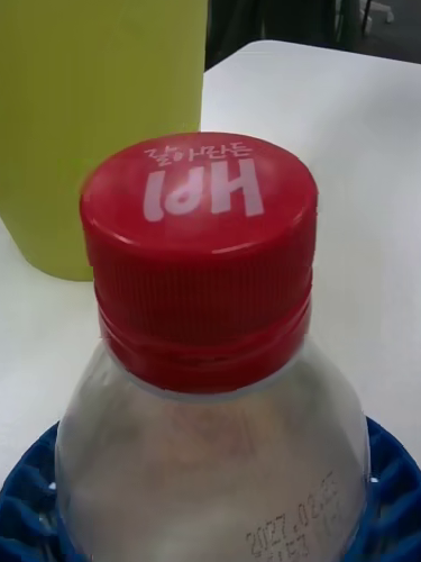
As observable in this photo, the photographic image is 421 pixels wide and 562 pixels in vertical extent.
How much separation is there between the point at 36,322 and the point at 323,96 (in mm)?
478

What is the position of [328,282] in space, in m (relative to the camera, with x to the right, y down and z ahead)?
(0.091, 0.001, 0.338)

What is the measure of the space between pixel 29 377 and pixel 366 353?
0.22 meters

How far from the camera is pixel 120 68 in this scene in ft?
0.77

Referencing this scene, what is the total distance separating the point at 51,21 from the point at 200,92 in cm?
12.4

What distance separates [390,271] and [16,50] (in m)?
0.29

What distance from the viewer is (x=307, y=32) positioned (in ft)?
3.96

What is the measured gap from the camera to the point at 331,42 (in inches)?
49.47

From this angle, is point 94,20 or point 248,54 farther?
point 248,54

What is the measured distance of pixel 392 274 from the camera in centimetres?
34.2

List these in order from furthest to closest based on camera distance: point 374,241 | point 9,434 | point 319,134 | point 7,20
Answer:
point 319,134, point 374,241, point 9,434, point 7,20

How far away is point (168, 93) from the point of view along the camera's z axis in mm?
266

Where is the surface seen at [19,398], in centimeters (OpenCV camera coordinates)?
(-11.8, 7.2, 27.5)

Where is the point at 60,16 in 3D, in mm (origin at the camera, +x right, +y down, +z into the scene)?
(-70, -123, 201)

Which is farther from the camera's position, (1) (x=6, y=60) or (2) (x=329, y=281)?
(2) (x=329, y=281)

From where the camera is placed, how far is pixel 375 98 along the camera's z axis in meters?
0.58

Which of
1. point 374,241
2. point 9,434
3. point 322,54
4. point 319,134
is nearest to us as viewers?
point 9,434

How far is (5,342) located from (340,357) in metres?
0.23

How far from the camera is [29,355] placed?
0.30 meters

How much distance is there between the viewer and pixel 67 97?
0.23 meters

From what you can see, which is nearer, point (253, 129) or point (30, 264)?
point (30, 264)

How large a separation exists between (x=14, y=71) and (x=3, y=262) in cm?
18.6

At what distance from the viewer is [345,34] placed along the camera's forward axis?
1.21m
